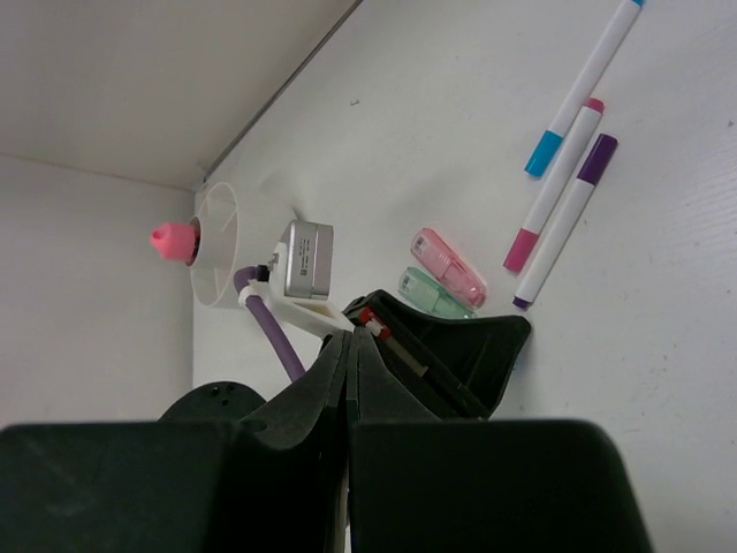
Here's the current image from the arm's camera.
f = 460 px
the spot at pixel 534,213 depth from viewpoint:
31.0 centimetres.
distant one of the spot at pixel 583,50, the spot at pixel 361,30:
The spot at pixel 361,30.
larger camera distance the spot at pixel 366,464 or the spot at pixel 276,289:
The spot at pixel 276,289.
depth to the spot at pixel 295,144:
60.4 centimetres.
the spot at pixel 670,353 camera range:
24.6 centimetres.
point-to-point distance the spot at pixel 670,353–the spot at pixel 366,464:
27.1 centimetres.
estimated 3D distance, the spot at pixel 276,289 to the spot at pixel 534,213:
18.4 centimetres.
